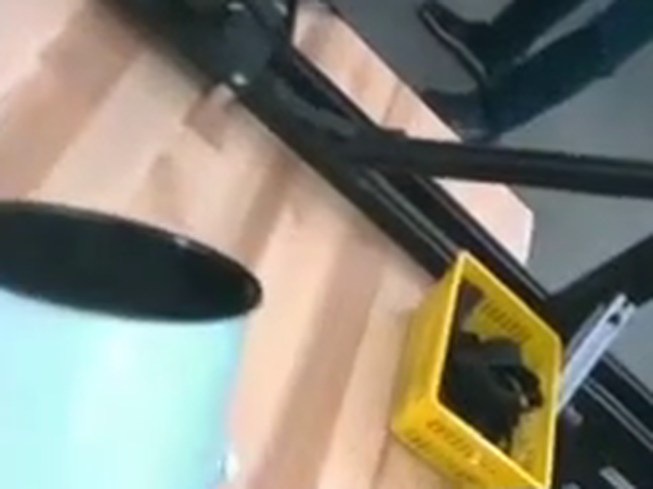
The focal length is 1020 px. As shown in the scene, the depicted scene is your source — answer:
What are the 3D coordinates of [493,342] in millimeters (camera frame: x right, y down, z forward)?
(122, 71, 731)

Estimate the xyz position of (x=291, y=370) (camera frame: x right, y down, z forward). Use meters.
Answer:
(-0.020, 0.080, 0.645)

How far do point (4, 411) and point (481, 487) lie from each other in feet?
1.404

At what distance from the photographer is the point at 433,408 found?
63.7cm

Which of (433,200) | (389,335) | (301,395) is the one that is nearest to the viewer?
(301,395)

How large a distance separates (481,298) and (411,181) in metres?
0.111

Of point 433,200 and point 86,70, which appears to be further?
point 433,200

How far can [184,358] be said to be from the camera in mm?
329

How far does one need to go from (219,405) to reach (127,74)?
378mm

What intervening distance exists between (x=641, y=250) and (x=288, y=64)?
0.296 metres

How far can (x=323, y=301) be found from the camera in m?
0.702

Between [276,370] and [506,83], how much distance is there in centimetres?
220.5

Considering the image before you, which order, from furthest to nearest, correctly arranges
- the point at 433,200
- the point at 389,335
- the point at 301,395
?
the point at 433,200 → the point at 389,335 → the point at 301,395

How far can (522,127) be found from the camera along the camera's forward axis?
10.010 ft

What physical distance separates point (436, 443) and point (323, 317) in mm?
114

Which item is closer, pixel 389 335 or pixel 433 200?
pixel 389 335

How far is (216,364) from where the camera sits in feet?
1.119

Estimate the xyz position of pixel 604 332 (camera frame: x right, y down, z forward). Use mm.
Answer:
(216, 68, 771)

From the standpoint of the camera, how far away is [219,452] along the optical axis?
37.3cm

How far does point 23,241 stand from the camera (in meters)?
0.372

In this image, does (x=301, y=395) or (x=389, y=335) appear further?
(x=389, y=335)

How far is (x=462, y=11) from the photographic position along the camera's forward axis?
3146 mm

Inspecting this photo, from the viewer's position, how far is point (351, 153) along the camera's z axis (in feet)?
2.465
